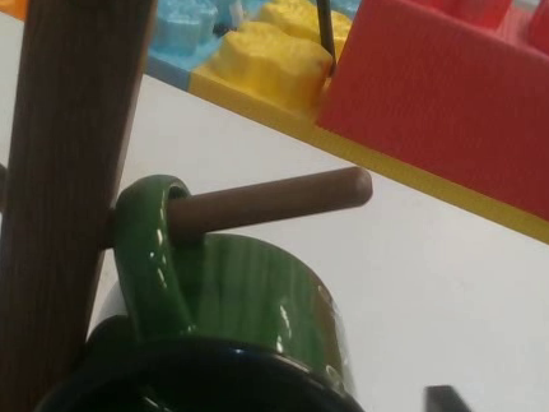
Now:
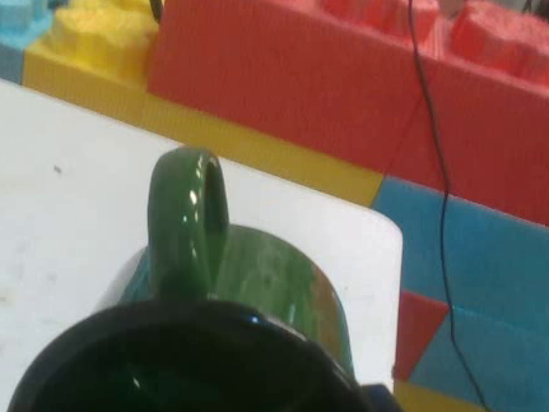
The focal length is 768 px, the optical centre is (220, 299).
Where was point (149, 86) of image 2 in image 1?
[319, 118]
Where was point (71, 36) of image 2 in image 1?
[241, 59]
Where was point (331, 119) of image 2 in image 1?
[523, 164]
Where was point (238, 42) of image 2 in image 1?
[428, 74]
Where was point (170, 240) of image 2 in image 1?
moved
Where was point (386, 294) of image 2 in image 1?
out of view
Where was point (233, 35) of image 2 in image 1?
[423, 65]
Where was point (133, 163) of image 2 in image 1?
hidden
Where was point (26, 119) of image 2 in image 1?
[220, 137]
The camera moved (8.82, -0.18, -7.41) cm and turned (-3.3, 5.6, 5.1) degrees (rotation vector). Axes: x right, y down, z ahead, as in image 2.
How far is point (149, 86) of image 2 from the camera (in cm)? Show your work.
In image 1: (319, 118)
Lens distortion: small
Corrected for the turn = (319, 118) rotated by (3.3, -5.6, -5.1) degrees = (226, 67)
Disparity in x = 226 − 149 = 77 px
Pixels from centre = 226 − 220 = 6 px
Depth = (focal length × move right − pixels from centre × move ahead) ÷ disparity = (768 × 8.82 − 6 × (-7.41)) ÷ 77 = (6773.76 − (-44.46)) ÷ 77 = 6818.22 ÷ 77 = 88.5 cm
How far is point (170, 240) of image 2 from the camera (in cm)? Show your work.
In image 1: it moved, so can't triangulate
Depth ≈ 16.2 cm
